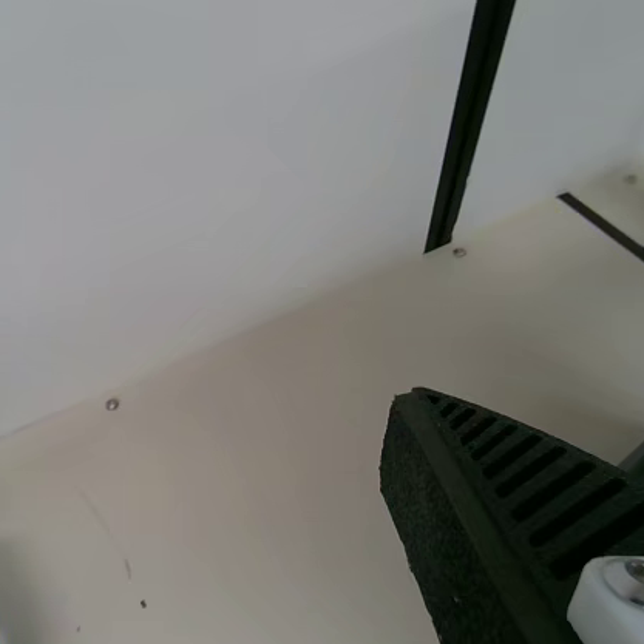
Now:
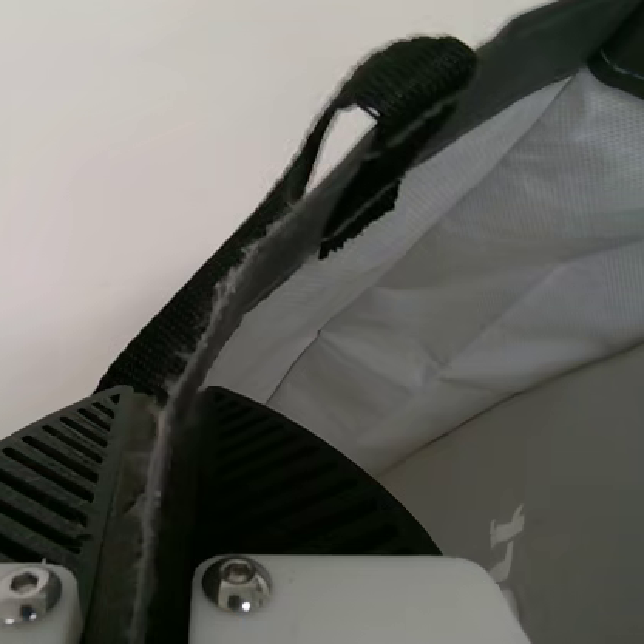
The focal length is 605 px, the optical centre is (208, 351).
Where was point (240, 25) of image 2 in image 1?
[142, 62]
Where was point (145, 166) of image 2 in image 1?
[54, 170]
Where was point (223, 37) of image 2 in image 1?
[128, 70]
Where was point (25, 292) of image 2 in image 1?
out of view
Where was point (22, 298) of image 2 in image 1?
out of view
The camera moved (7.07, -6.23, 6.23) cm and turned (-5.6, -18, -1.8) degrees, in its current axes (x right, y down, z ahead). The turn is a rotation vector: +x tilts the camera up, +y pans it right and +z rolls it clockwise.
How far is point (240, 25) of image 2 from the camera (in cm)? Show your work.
In image 1: (142, 62)
Lens distortion: small
Without the rotation = (142, 62) rotated by (5.6, 18, 1.8) degrees = (347, -20)
Disparity in x = 347 - 240 = 107 px
Pixels from centre = 347 - 208 = 139 px
Depth = (focal length * move right - pixels from centre * move ahead) / disparity = (605 * 7.07 - 139 * 6.23) / 107 = (4277.35 - 865.97) / 107 = 3411.38 / 107 = 31.9 cm
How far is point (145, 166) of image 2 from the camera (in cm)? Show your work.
In image 1: (54, 170)
Lens distortion: small
Without the rotation = (54, 170) rotated by (5.6, 18, 1.8) degrees = (252, 107)
Disparity in x = 252 - 145 = 107 px
Pixels from centre = 252 - 208 = 44 px
Depth = (focal length * move right - pixels from centre * move ahead) / disparity = (605 * 7.07 - 44 * 6.23) / 107 = (4277.35 - 274.12) / 107 = 4003.23 / 107 = 37.4 cm
